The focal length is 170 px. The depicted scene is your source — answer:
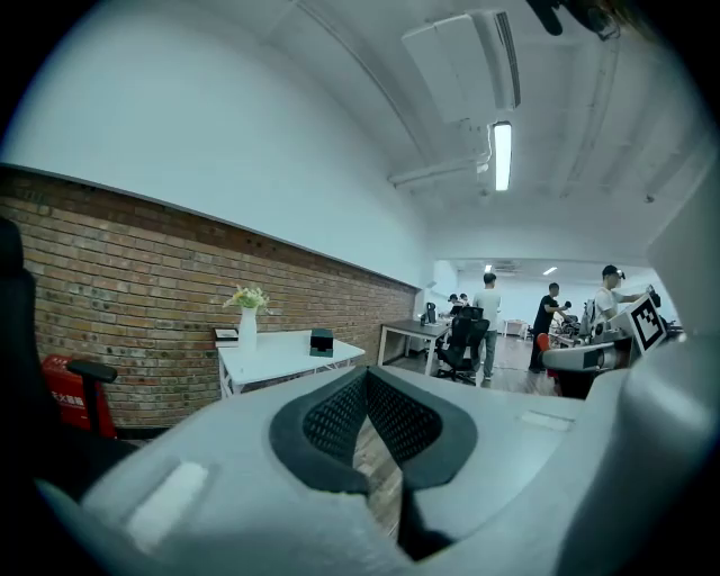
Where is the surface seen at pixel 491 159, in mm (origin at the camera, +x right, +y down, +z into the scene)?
(1735, -1718, 1649)

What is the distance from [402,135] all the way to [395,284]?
2.187 m

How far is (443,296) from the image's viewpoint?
4600 millimetres

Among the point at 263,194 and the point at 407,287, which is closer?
the point at 263,194

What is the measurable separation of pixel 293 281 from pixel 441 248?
313.8 centimetres

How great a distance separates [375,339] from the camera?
7.793 ft

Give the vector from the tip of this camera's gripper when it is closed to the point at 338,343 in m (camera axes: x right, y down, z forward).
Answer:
(-0.191, 0.376, 1.104)

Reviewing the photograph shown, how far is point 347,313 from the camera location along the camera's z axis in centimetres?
187.4

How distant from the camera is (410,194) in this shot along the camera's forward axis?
279.3 cm

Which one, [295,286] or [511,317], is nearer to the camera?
[295,286]

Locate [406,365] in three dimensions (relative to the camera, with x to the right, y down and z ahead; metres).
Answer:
(0.778, 1.408, 2.802)

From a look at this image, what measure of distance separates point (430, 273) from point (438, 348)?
173.9cm

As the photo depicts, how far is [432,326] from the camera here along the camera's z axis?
8.815 ft

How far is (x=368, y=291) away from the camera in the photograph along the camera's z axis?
2181 millimetres

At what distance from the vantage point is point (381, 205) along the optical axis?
6.844 feet

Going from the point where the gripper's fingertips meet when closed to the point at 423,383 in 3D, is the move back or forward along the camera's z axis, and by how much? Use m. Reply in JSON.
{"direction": "back", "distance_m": 0.028}

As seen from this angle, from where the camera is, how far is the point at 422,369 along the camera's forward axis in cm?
265.5

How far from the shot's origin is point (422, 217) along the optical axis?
3.334 m

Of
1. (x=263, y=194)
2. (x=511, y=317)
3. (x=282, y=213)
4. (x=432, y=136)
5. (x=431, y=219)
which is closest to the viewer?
(x=263, y=194)

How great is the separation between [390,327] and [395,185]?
2.143m

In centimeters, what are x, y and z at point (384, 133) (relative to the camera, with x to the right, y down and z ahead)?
(27.8, -199.3, 176.7)

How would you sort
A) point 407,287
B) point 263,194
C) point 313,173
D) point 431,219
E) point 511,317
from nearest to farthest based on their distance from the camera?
point 263,194 < point 313,173 < point 407,287 < point 431,219 < point 511,317

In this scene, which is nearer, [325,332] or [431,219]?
[325,332]

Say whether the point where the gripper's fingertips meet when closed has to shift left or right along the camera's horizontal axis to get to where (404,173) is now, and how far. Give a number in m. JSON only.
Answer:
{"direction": "right", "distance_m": 0.561}

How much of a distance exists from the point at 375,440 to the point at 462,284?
5810mm

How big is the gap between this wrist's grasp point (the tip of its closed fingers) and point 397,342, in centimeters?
312.8

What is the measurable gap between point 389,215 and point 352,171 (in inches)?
33.11
